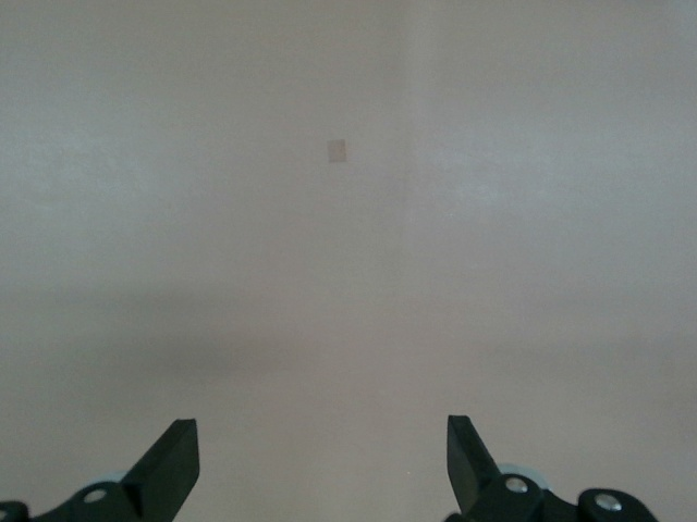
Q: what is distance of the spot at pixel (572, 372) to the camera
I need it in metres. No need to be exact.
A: roughly 0.61 m
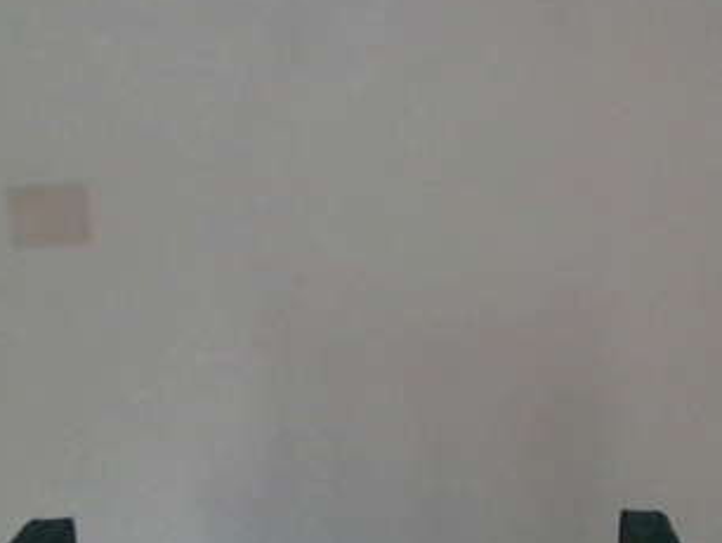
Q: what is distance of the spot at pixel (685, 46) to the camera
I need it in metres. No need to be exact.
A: roughly 0.35 m
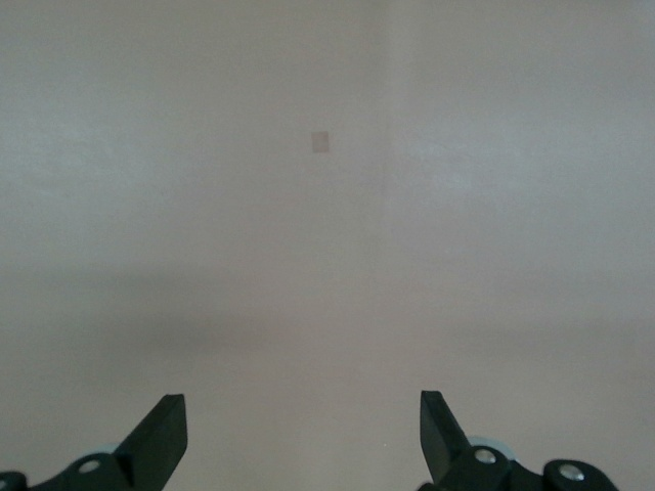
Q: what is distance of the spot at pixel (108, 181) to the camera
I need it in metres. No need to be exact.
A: roughly 0.55 m
